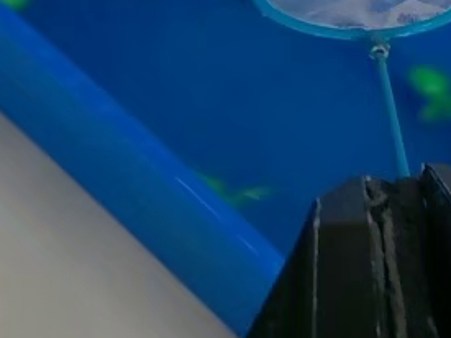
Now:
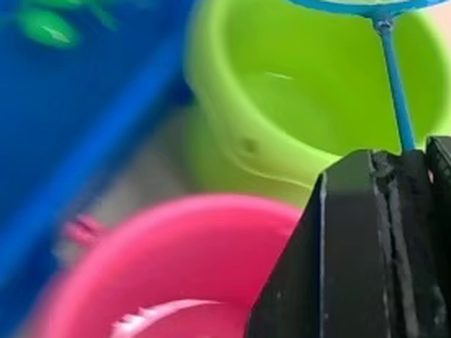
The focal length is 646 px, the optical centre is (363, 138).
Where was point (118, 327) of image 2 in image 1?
out of view
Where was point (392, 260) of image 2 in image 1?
on the gripper
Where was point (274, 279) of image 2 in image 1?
on the gripper
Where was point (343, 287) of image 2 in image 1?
on the gripper
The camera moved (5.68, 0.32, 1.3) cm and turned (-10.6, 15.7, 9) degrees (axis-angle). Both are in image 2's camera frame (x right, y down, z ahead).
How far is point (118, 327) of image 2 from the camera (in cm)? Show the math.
Same point in image 1: out of view, so can't triangulate
Depth by eye ≈ 23.4 cm
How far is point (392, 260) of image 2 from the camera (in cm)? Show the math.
Same point in image 1: it moves with the camera, so can't triangulate
Depth by eye ≈ 6.8 cm
